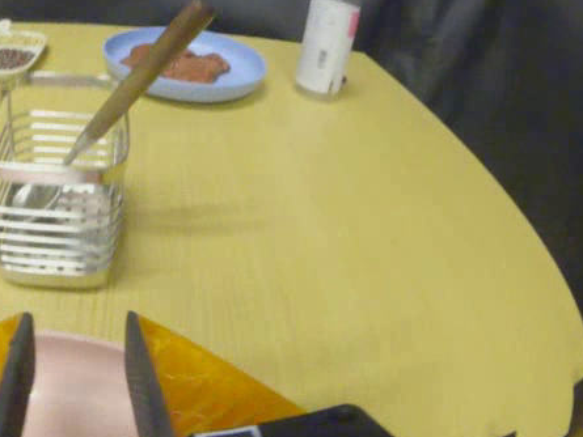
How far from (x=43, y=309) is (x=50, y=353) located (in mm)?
66

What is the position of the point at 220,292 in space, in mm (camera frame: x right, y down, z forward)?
(-42, 53, 265)

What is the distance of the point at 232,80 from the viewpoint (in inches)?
19.12

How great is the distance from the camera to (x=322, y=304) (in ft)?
0.93

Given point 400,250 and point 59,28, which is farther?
point 59,28

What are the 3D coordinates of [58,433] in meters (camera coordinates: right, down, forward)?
(-0.089, 0.119, 0.154)

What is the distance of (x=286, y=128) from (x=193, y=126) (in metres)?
0.10

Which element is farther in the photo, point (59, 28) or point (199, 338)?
point (59, 28)

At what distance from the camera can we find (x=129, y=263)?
0.849ft

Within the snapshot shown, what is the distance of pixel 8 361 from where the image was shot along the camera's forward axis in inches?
3.69

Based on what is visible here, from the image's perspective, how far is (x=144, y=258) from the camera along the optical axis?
266 millimetres

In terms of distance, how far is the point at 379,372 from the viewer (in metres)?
0.25

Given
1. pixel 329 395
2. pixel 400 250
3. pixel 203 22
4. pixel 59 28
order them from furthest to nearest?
pixel 59 28 > pixel 400 250 > pixel 329 395 > pixel 203 22

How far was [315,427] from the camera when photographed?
0.270 ft

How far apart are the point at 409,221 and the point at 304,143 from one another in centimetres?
14.0

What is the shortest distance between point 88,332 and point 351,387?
15.8cm

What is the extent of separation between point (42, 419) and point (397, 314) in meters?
0.23

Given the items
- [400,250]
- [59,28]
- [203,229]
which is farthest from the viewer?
[59,28]

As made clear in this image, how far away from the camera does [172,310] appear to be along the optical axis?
244 mm

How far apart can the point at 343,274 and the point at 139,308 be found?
144 millimetres

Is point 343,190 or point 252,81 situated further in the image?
point 252,81

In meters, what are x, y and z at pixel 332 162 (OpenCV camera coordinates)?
(0.041, -0.058, 0.412)

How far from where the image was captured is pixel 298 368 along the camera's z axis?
0.786 feet
